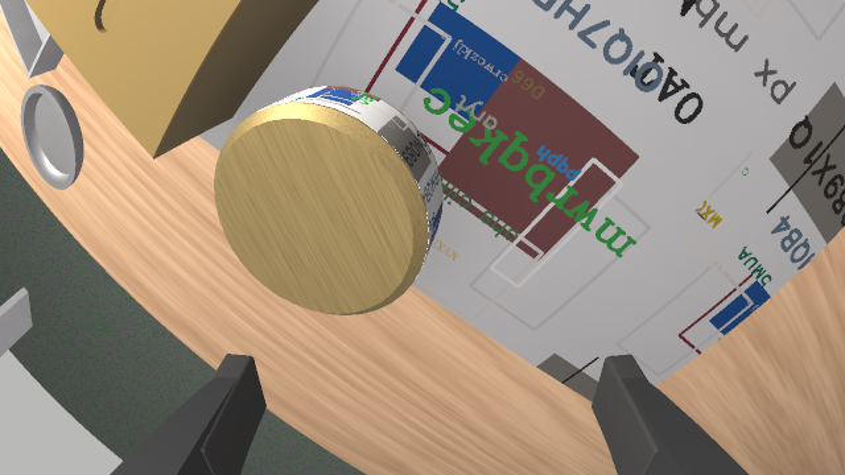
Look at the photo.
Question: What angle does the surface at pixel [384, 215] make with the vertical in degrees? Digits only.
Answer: 90

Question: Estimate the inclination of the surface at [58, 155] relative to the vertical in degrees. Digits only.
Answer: 90

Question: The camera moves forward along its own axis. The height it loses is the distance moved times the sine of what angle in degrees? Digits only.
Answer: 57

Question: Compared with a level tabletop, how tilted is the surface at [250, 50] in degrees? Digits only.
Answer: 90

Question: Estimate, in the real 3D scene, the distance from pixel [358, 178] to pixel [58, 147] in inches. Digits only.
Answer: 8.9

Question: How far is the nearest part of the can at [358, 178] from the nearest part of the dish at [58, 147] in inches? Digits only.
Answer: 5.0

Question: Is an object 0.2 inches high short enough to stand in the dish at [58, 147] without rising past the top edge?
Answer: Yes.

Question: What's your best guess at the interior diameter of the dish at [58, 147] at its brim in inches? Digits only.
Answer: 2.4

